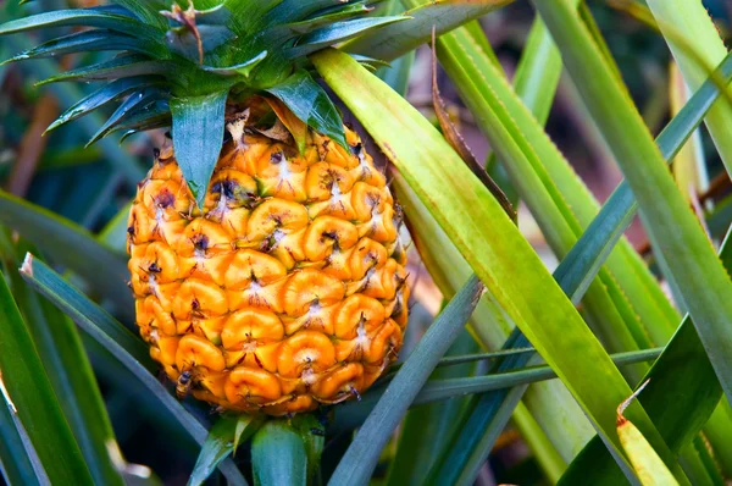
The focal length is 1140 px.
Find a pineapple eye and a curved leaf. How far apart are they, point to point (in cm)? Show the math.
Pineapple eye: at (305, 354), depth ≈ 50.6 cm
Curved leaf: at (198, 138), depth ≈ 48.5 cm
Offset across the image ≈ 10.4 cm
Depth offset = 50.6 − 48.5 = 2.1 cm
Distance = √(offset across the image² + depth offset²) = √(10.4² + 2.1²) = 10.6 cm
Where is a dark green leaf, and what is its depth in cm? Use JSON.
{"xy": [115, 70], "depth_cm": 49.2}
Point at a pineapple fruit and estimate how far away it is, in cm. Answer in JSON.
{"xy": [270, 272], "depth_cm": 49.7}
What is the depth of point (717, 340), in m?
0.436
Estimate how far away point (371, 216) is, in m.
0.513
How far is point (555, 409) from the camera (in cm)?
55.8
